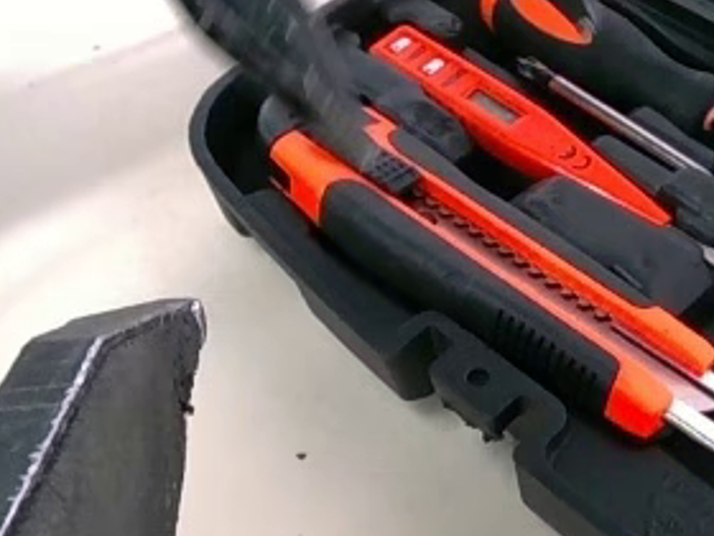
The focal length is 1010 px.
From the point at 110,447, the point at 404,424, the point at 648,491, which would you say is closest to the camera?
the point at 110,447

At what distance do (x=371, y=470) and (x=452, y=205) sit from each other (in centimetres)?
6.6

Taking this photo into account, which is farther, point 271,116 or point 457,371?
point 271,116

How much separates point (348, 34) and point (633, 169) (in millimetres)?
96

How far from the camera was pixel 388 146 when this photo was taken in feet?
0.844

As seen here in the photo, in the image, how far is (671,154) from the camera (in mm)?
258

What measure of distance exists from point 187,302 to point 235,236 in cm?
18.6

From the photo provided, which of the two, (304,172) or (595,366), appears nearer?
(595,366)

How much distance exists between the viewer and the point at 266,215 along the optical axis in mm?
256

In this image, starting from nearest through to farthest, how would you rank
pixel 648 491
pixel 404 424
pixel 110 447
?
pixel 110 447
pixel 648 491
pixel 404 424

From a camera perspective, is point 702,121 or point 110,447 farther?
point 702,121

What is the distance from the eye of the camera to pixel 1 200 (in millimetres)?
303

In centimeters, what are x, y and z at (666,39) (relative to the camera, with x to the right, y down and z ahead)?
(9.0, -6.6, 28.3)

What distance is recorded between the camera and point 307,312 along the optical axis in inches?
10.44

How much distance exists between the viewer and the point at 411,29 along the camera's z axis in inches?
11.71

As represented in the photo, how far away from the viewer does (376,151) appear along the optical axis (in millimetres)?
251

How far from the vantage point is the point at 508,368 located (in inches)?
8.47

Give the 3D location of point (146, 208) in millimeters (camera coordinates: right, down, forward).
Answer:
(-59, -17, 294)

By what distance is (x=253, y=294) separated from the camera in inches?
10.64

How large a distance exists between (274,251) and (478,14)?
11.0cm

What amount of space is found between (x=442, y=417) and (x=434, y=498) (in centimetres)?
2.2

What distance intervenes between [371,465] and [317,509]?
16 mm

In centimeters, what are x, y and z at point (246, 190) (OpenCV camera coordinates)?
(-2.9, -2.0, 27.4)
